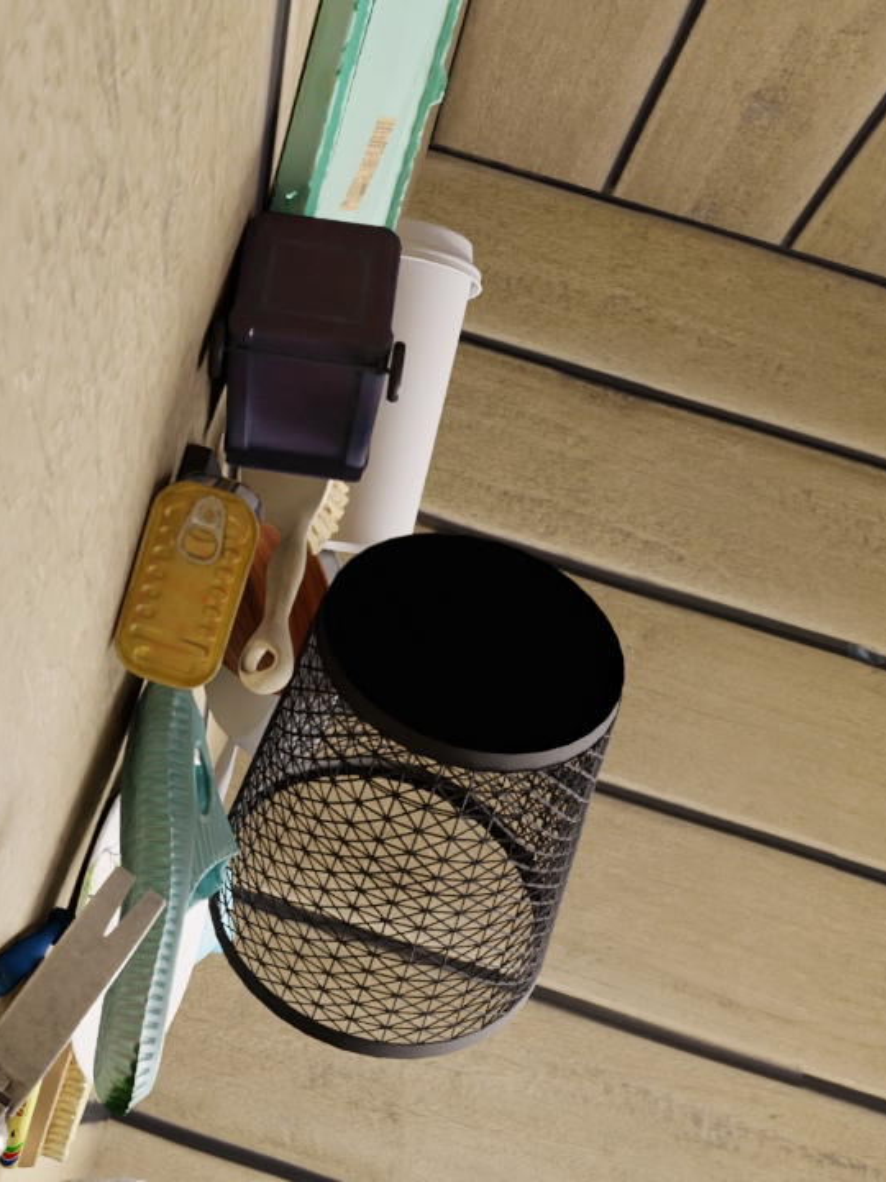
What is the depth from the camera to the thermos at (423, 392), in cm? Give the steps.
Opposite edges: (431, 223), (355, 553)
True size parallel to the image plane ≈ 23.9 cm
Apparent size = √((431 − 355)² + (553 − 223)²) = 339 px
Focal length ≈ 1510 px
Distance from the camera = focal length × true size / apparent size = 1510 × 23.9 / 339 = 106.5 cm
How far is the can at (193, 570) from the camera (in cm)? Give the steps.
Opposite edges: (212, 477), (152, 683)
True size parallel to the image plane ≈ 10.6 cm
Apparent size = √((212 − 152)² + (683 − 477)²) = 215 px
Distance from the camera = focal length × true size / apparent size = 1510 × 10.6 / 215 = 74.4 cm
